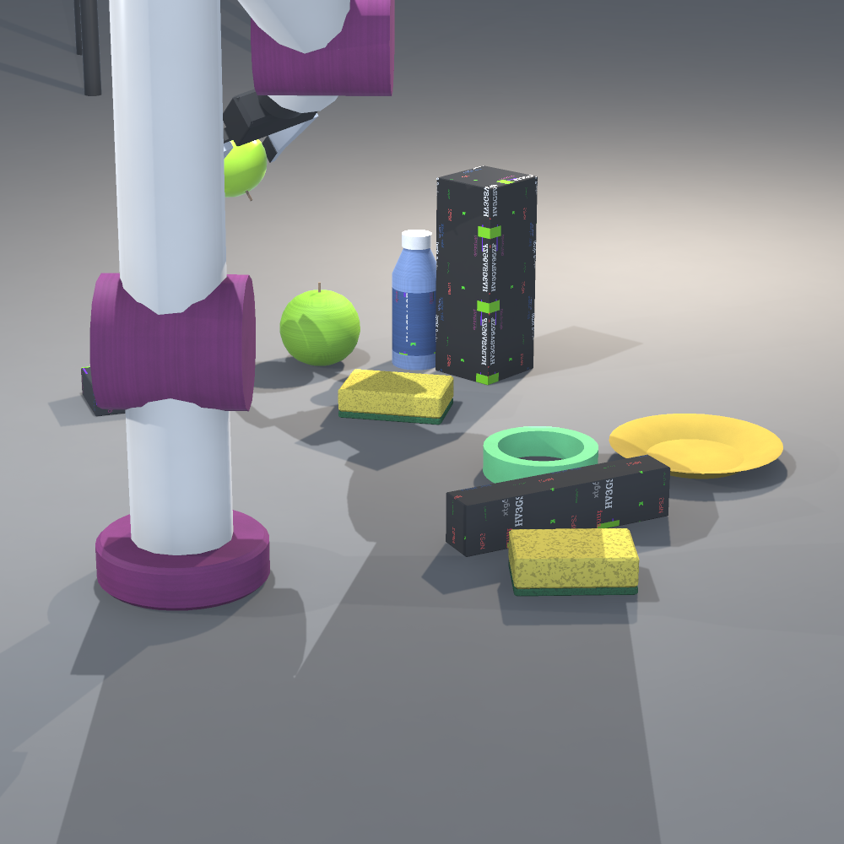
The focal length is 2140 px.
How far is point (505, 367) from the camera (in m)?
2.121
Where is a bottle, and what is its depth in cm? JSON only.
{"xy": [414, 303], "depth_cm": 212.8}
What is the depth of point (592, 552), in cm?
164.0
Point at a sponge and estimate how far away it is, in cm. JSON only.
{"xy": [573, 562], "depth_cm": 162.8}
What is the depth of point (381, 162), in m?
3.026
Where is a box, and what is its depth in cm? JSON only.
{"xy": [485, 273], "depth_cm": 207.2}
